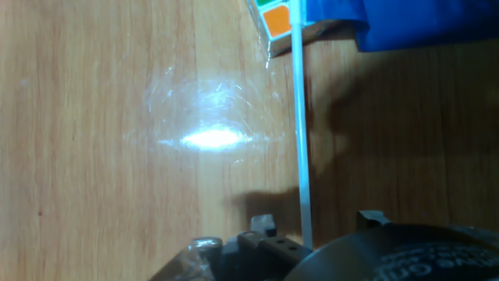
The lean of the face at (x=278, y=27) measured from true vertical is 80°.
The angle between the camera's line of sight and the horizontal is 87°.
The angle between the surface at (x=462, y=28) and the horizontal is 3°.
